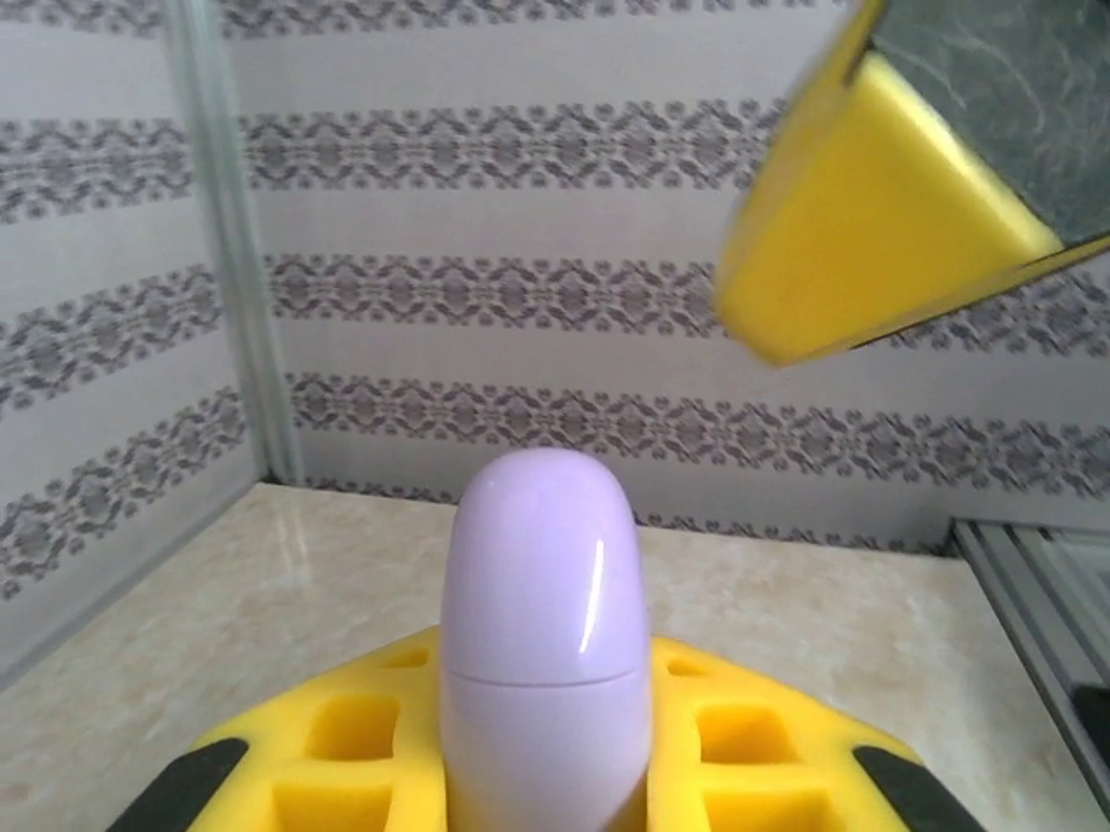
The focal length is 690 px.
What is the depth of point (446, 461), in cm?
76.4
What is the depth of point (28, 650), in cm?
53.1
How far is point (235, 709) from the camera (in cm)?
45.8
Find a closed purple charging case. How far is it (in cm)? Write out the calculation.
Location: (541, 624)
Endpoints: (441, 639), (649, 639)
Apparent span = 649 − 441 = 208 px
Actual span ≈ 1.9 cm
Depth = focal length × actual span / apparent span = 690 × 1.9 / 208 = 6.3 cm
